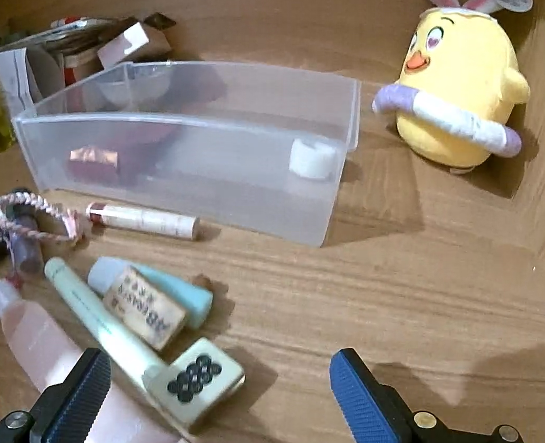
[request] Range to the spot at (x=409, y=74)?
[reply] 11.2 inches
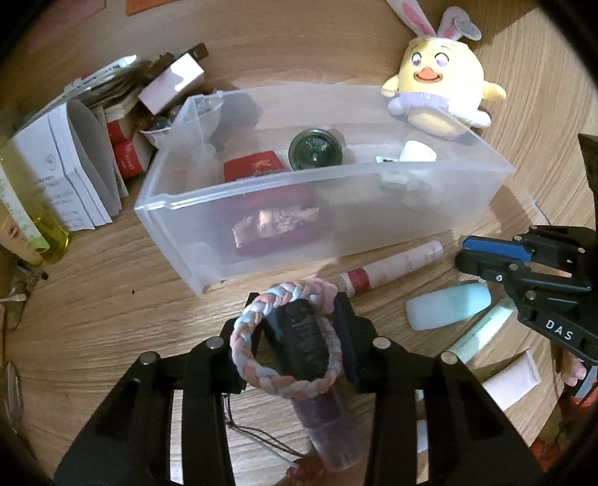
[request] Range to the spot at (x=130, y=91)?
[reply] 5.9 inches
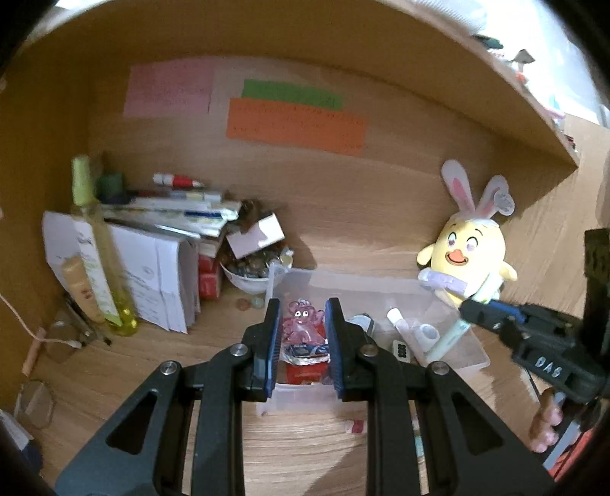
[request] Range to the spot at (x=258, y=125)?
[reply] 11.7 inches
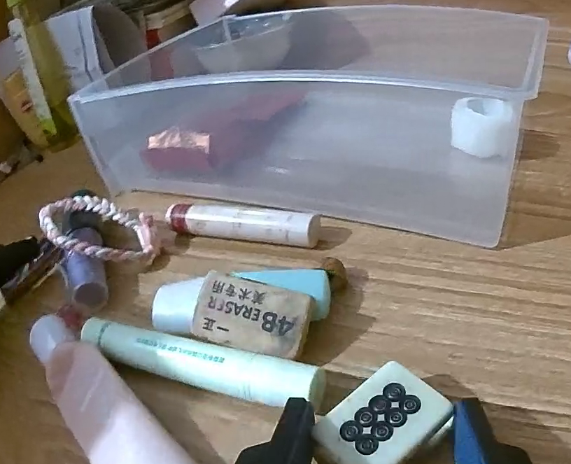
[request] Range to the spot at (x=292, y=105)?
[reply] 6.8 inches
